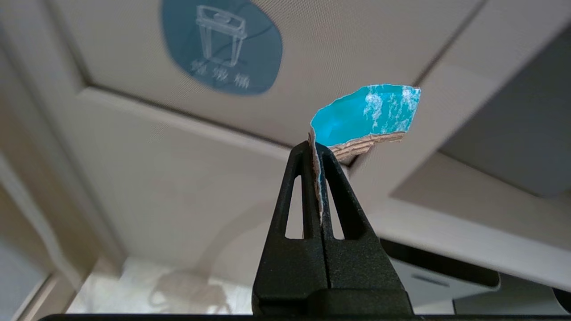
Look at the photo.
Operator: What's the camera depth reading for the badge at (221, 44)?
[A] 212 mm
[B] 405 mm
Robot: A
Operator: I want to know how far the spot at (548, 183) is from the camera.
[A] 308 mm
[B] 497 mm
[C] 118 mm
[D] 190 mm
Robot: B
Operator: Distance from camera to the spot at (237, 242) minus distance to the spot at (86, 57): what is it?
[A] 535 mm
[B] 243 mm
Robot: B
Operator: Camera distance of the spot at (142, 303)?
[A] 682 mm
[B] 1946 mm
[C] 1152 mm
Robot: A
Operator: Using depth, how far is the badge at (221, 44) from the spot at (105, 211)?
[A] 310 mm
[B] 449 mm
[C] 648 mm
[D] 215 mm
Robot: B
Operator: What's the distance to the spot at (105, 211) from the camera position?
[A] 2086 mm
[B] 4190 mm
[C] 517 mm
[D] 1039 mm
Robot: C
